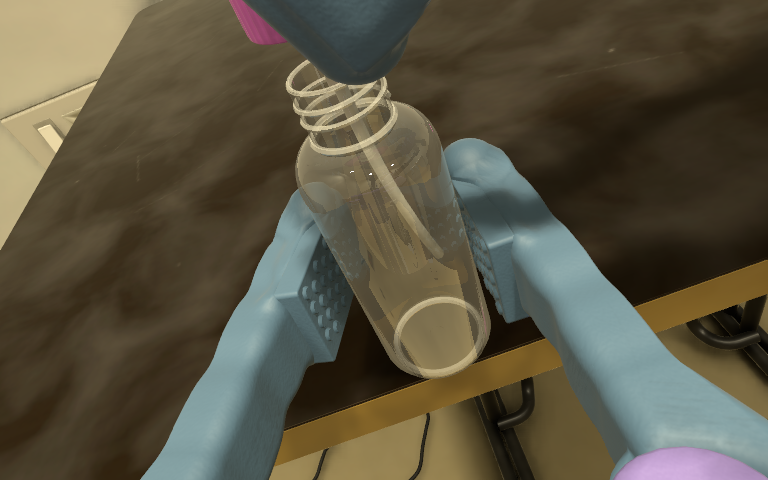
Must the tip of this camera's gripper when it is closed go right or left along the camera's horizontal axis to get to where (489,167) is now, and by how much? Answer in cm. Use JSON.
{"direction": "right", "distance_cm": 1.9}

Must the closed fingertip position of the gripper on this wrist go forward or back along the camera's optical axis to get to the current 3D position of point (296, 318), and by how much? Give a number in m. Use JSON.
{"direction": "back", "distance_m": 0.029}

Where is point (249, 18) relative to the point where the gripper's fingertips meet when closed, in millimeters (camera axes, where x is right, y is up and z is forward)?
(-25, 26, -58)

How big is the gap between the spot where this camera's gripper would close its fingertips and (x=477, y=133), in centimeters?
9.3

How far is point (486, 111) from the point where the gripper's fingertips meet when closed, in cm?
10.8

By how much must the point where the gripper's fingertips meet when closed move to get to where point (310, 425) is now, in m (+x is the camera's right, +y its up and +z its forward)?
(-0.025, -0.060, 0.009)

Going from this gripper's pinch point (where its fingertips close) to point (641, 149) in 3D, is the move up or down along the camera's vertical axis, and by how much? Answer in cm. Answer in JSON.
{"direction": "up", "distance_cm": 2.3}

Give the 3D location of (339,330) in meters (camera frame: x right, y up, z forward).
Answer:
(-0.010, -0.021, 0.117)

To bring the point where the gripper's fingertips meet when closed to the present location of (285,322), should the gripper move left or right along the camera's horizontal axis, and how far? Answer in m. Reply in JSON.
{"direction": "left", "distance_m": 0.025}

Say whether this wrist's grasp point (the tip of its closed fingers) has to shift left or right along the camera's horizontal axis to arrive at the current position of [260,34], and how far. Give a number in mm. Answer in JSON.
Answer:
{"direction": "left", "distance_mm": 23}

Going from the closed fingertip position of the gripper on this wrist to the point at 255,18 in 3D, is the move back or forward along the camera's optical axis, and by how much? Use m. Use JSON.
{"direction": "back", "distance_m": 0.059}

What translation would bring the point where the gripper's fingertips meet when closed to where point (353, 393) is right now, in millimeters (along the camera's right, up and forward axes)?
(-13, -51, 8)

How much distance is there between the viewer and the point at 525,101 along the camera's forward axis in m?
0.219

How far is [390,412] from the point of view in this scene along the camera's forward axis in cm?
14.8

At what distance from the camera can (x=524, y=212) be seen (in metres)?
0.102

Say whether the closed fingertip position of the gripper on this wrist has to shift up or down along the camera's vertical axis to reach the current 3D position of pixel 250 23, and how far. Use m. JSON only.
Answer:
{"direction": "up", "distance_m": 0.025}

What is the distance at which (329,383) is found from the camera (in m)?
0.149
